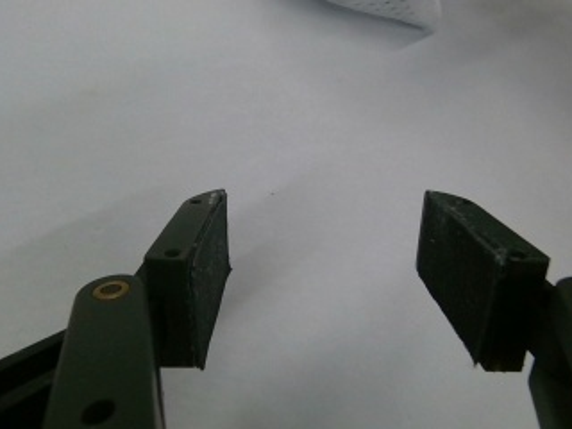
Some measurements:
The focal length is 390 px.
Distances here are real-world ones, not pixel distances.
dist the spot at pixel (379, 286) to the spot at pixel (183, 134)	101 millimetres
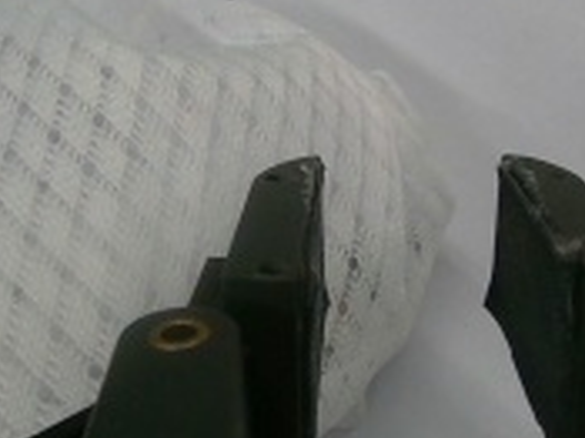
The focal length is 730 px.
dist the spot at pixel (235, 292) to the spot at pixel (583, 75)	148 millimetres
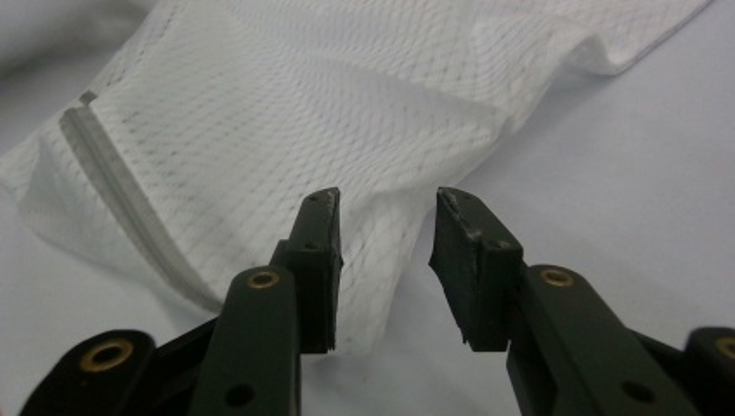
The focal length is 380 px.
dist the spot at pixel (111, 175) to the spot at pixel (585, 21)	253 millimetres
